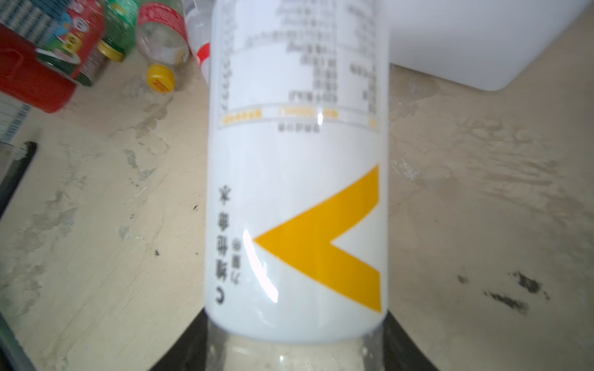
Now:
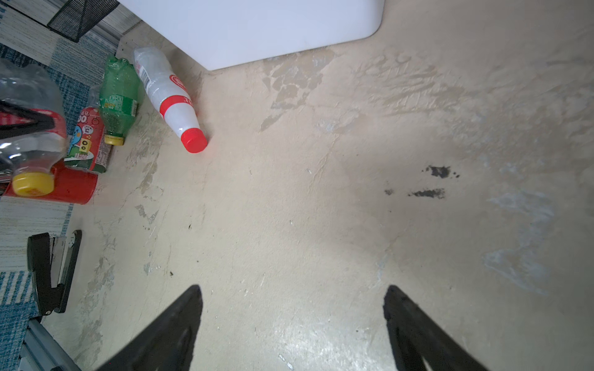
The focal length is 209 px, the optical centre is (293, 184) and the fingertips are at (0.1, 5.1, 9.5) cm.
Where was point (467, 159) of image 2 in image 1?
[563, 284]
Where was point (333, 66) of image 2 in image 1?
[434, 104]
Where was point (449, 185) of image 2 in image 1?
[534, 302]
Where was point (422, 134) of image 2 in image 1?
[520, 233]
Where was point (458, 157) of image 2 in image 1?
[554, 277]
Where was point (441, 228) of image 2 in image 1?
[512, 346]
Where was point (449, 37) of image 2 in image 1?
[583, 139]
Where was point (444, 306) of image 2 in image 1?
out of view
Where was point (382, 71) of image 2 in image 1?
[492, 139]
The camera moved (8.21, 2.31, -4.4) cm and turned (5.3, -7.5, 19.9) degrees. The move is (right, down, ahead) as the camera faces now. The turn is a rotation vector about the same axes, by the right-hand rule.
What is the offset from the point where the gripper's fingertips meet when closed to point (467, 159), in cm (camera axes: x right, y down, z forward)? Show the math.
Same point in image 1: (563, 284)
Lens distortion: small
With the camera's turn undone = (563, 284) rotated by (-5.3, 7.5, -19.9) degrees = (692, 203)
Shift in x = 692 - 467 = 225 px
Pixels from centre = 692 - 293 = 399 px
Depth = (focal length · move right - pixels from centre · move ahead) / shift = (209 · 8.21 - 399 · (-4.4)) / 225 = (1715.89 - (-1755.6)) / 225 = 3471.49 / 225 = 15.4 cm
Right of the camera ≈ 12.8 cm
Down from the camera ≈ -1.7 cm
From the fingertips = (right, down, depth) - fingertips = (12.8, -1.7, 15.4) - (0.1, 5.1, 9.5) = (12.7, -6.8, 5.9) cm
Would closing now pinch that exact spot? no
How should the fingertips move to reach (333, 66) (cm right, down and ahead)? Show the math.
Same point in image 1: (434, 104)
Lens distortion: small
With the camera's turn undone = (434, 104) rotated by (-5.3, 7.5, -19.9) degrees = (434, 69)
Shift in x = 434 - 333 = 101 px
Pixels from centre = 434 - 293 = 141 px
Depth = (focal length · move right - pixels from centre · move ahead) / shift = (209 · 8.21 - 141 · (-4.4)) / 101 = (1715.89 - (-620.4)) / 101 = 2336.29 / 101 = 23.1 cm
Right of the camera ≈ 4.5 cm
Down from the camera ≈ -12.0 cm
From the fingertips = (right, down, depth) - fingertips = (4.5, -12.0, 23.1) - (0.1, 5.1, 9.5) = (4.4, -17.1, 13.6) cm
Would closing now pinch that exact spot? no
